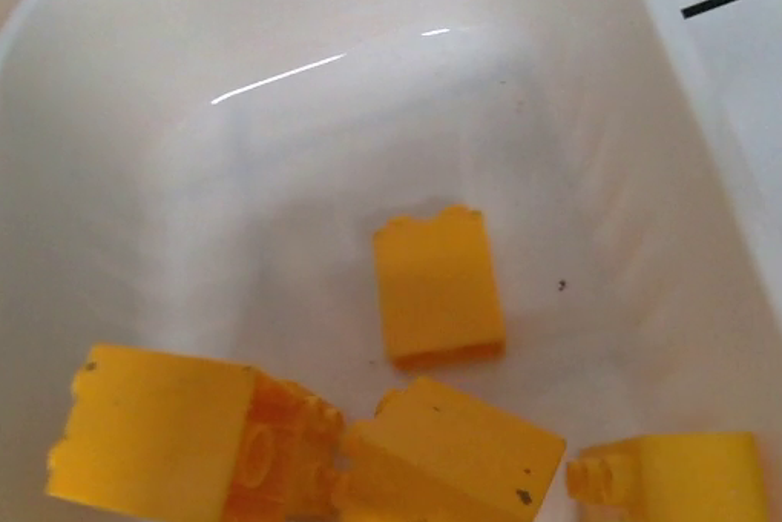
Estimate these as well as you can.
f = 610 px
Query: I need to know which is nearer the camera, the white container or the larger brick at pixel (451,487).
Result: The larger brick
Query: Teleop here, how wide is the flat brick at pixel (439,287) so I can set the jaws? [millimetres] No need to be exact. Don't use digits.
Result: Thirty-one millimetres
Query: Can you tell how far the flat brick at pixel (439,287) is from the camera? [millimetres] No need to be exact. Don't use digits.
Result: One hundred sixty-two millimetres
